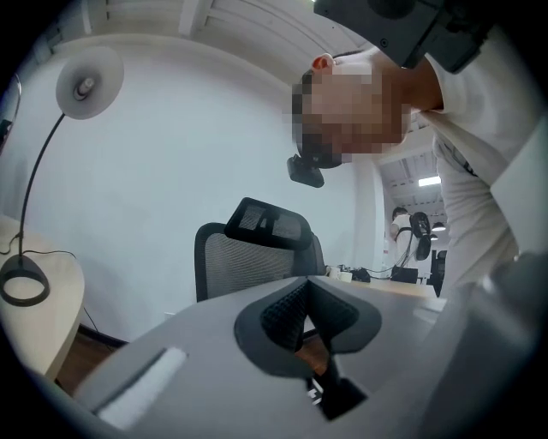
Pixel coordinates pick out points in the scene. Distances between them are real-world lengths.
**Question:** Length of the straight line joining the spot at (217, 236) and the spot at (201, 253)? Reply in plain English.
**Answer:** The spot at (201, 253) lies at a distance from the spot at (217, 236) of about 9.1 centimetres.

**Question:** Tell me the distance between the camera and the spot at (221, 227). Reply in plain English.
**Answer:** The spot at (221, 227) lies at roughly 49.3 centimetres from the camera.

**Question:** What is the depth value of the spot at (246, 249)? Reply in plain English.
**Answer:** Along the camera's viewing axis, the spot at (246, 249) is 53.3 centimetres out.

**Question:** Compute the depth of the spot at (201, 253) in camera coordinates. Reply in plain English.
**Answer:** The range from the camera to the spot at (201, 253) is 45.3 centimetres.

**Question:** the spot at (281, 266) or the spot at (231, 258) nearer to camera
Reply in plain English.
**Answer:** Of the spot at (281, 266) and the spot at (231, 258), the shallower in depth is the spot at (231, 258).

**Question:** Does the gap between the lens and the spot at (217, 236) exceed 62 centimetres? (Y/N)
**Answer:** N

**Question:** What depth would a depth sensor at the camera report for the spot at (234, 279)? Reply in plain English.
**Answer:** The estimated depth of the spot at (234, 279) from the camera is 49.6 centimetres.

